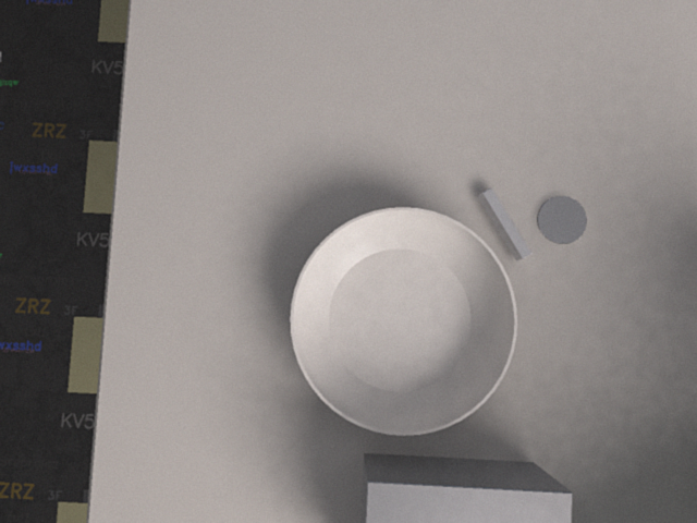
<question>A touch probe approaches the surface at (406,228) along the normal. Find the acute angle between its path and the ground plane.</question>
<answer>about 45 degrees</answer>
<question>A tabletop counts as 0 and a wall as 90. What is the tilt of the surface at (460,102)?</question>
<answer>about 0 degrees</answer>
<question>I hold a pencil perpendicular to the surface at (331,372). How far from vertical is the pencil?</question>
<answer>about 38 degrees</answer>
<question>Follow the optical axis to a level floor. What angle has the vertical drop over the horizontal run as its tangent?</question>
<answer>about 85 degrees</answer>
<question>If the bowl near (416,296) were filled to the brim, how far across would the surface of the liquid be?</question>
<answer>about 4 inches</answer>
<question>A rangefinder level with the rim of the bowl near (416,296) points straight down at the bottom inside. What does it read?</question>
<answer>about 1 inch</answer>
